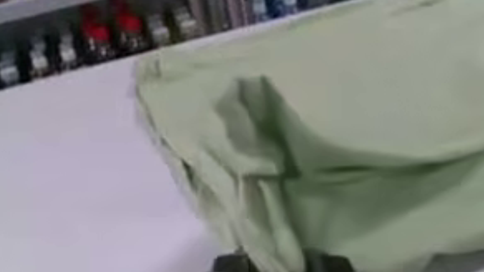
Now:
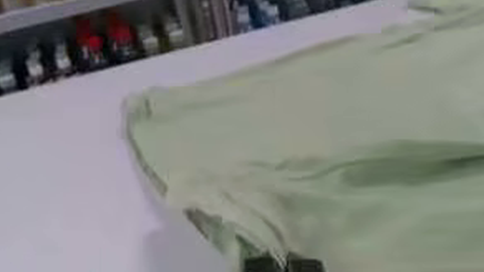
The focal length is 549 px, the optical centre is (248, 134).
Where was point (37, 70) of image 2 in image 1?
[41, 62]
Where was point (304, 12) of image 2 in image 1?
[323, 1]
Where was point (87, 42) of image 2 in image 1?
[93, 33]
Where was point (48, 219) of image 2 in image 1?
[12, 259]
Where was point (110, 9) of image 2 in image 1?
out of view
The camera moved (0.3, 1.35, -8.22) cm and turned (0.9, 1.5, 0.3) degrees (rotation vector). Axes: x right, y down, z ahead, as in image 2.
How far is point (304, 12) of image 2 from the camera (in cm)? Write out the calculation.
In image 1: (323, 1)
Lens distortion: small
With the camera's turn undone = (323, 1) rotated by (-0.9, -1.5, -0.3) degrees = (307, 10)
Parallax in x = 307 - 304 = 3 px, too small to triangulate
Depth ≈ 148.0 cm
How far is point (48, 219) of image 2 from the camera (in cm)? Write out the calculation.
In image 1: (12, 259)
Lens distortion: small
With the camera's turn undone = (12, 259) rotated by (-0.9, -1.5, -0.3) degrees = (-5, 271)
Parallax in x = -5 - 48 = -53 px
Pixels from centre = -5 - 248 = -253 px
Depth = (focal length × move right - pixels from centre × move ahead) / parallax = (549 × 0.3 - (-253) × (-8.22)) / (-53) = (164.7 - 2079.66) / (-53) = -1914.96 / (-53) = 36.1 cm
